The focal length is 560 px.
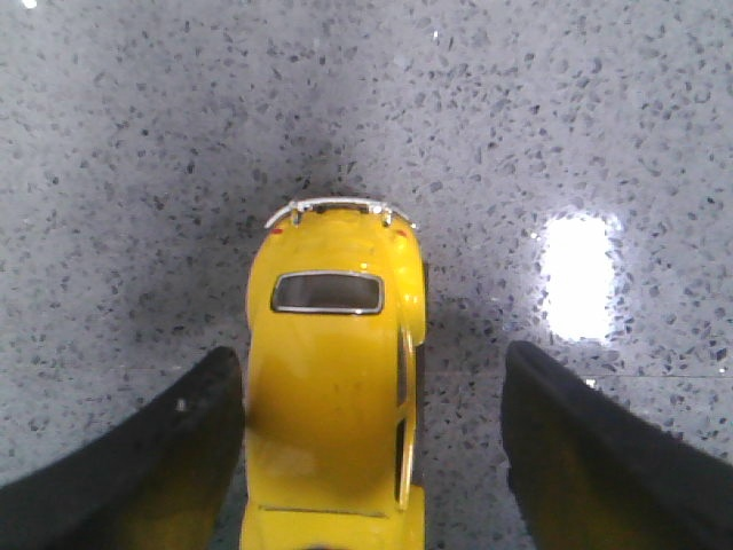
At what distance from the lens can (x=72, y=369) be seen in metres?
0.17

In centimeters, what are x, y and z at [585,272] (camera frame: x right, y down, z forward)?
(6.0, 0.6, 15.6)

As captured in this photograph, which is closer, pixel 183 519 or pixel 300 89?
pixel 183 519

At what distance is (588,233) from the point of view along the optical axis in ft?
0.51

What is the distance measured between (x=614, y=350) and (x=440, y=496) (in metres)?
0.06

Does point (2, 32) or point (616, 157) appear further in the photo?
point (2, 32)

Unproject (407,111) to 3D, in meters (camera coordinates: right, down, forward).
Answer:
(0.011, -0.040, 0.162)

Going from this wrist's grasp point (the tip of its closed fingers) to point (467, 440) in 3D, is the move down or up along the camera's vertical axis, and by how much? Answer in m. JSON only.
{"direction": "down", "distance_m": 0.020}

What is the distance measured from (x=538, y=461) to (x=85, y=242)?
5.64 inches

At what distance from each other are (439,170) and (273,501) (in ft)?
0.31

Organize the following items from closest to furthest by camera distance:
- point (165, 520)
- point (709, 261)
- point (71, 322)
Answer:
point (165, 520) → point (709, 261) → point (71, 322)

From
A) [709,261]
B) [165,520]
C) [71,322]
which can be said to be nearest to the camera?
[165,520]

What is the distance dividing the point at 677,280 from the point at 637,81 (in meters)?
0.06

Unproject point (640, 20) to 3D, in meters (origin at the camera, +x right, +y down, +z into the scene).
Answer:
(0.074, -0.063, 0.155)

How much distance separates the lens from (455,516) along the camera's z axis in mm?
160

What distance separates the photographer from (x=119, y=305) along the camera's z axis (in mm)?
171

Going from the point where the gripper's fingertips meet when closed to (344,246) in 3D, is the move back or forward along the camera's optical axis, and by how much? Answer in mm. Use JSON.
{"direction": "forward", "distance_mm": 23}

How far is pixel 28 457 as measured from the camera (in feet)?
0.57

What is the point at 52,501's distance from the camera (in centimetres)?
5.4

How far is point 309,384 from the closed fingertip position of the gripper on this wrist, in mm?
16

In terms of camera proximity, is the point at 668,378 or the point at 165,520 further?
the point at 668,378

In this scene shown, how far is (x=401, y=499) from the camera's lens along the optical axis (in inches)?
5.28

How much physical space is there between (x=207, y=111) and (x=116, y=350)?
0.08m

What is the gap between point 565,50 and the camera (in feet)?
0.52

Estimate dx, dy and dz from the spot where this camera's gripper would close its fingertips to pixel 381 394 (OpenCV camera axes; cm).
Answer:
(0.4, -0.1, 1.0)

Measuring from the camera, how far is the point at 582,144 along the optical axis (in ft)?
0.51

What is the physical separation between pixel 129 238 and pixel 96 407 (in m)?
0.05
